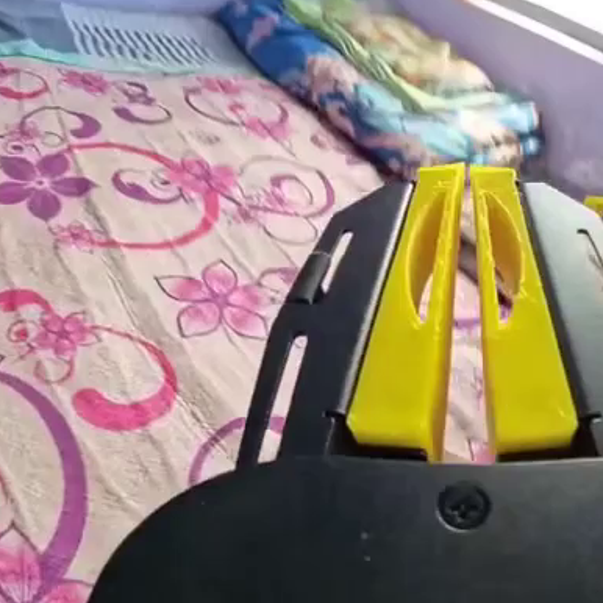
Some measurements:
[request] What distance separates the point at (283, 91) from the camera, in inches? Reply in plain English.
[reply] In camera coordinates, the point at (283, 91) has a depth of 48.9 inches.
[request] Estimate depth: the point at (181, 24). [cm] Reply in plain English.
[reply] The point at (181, 24) lies at roughly 146.2 centimeters from the camera.
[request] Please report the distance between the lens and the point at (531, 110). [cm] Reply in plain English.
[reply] The estimated depth of the point at (531, 110) from the camera is 123.1 centimeters.
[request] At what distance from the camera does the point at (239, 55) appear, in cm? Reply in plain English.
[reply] The camera is separated from the point at (239, 55) by 140.3 centimeters.
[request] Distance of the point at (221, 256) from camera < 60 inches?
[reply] Yep.
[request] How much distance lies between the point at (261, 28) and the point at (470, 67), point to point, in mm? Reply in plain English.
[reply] A straight line from the point at (261, 28) to the point at (470, 67) would be 753 millimeters long.
